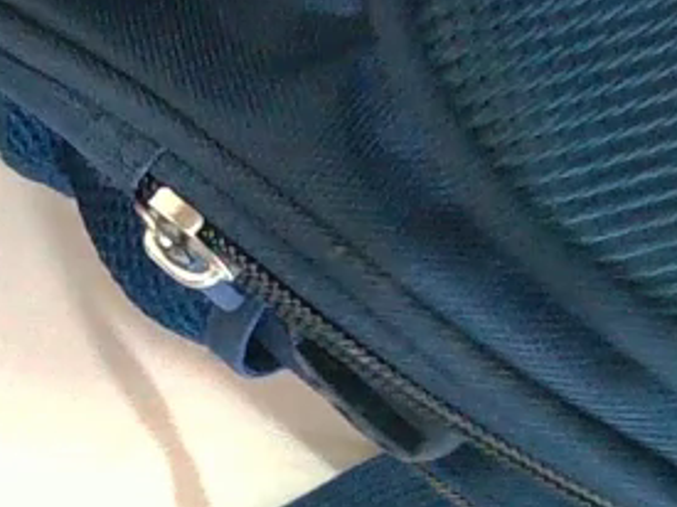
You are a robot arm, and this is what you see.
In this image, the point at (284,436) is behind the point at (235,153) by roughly 128 mm.
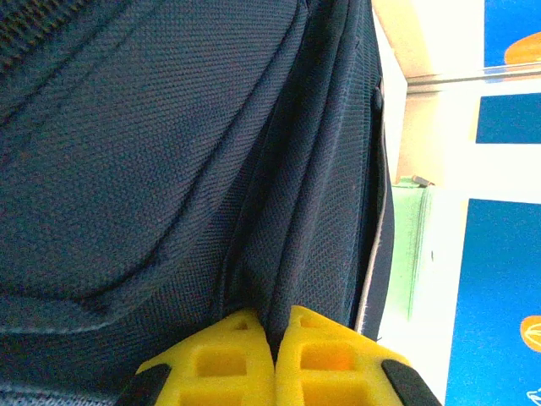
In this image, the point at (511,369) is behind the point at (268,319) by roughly 516 mm.
